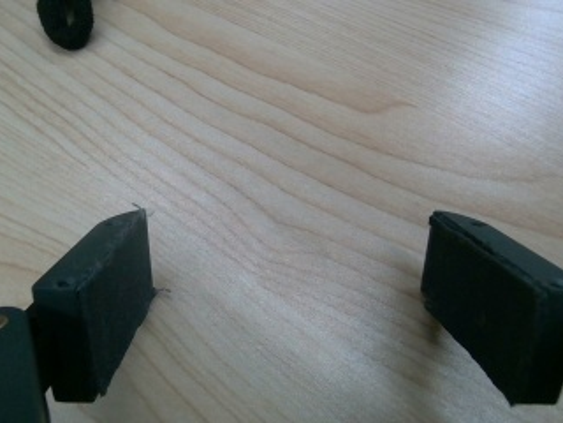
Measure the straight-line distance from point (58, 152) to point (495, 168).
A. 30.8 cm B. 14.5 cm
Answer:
B
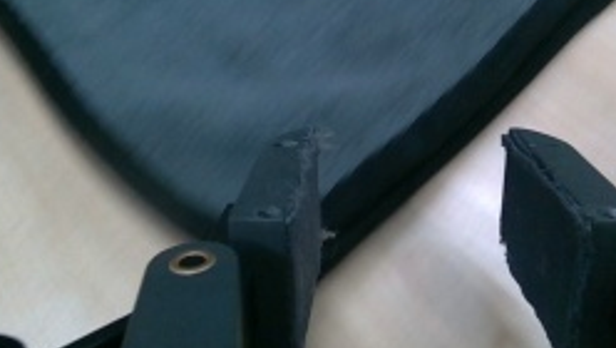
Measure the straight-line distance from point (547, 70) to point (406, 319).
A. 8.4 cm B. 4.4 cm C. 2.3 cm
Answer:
A
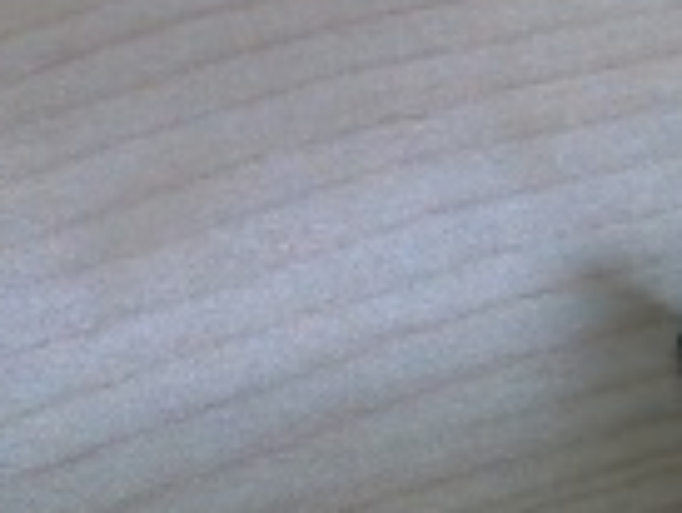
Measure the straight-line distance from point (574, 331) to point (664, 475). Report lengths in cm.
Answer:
1.4 cm
